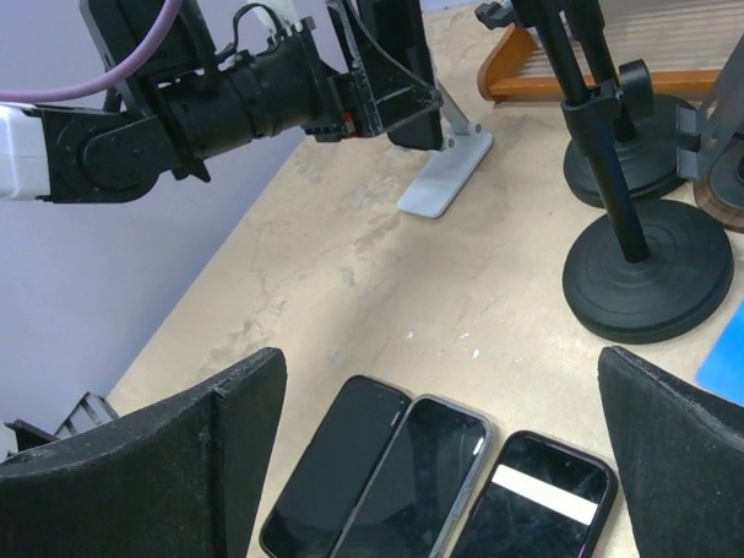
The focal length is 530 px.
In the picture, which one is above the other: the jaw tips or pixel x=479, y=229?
pixel x=479, y=229
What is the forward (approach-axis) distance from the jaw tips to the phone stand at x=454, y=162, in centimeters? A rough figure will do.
~37 cm
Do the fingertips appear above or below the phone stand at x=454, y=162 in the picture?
below
